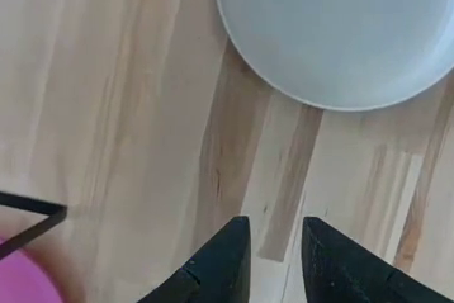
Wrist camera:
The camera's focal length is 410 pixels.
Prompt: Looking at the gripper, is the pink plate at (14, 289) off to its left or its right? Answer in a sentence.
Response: The pink plate at (14, 289) is positioned to the gripper's left.

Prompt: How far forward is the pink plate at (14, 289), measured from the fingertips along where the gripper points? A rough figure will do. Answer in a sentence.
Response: The along-axis distance from the fingertips to the pink plate at (14, 289) works out to 7in.

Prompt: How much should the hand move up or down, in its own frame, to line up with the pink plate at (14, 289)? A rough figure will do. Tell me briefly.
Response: It's 6in down in the gripper's frame.

